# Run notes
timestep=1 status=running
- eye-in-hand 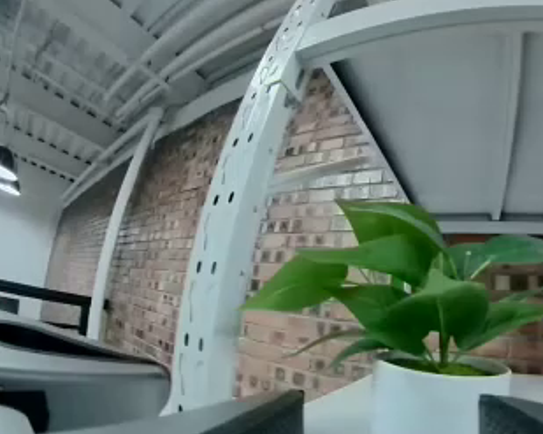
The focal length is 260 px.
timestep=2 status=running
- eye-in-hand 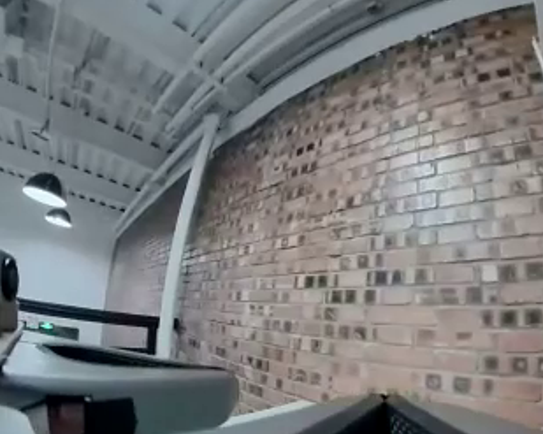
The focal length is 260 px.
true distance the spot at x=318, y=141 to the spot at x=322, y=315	80 cm.
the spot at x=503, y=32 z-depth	69 cm.
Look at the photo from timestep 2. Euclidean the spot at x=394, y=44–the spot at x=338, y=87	35 cm.
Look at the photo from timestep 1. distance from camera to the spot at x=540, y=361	35 cm.
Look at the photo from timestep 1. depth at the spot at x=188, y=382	20 cm.
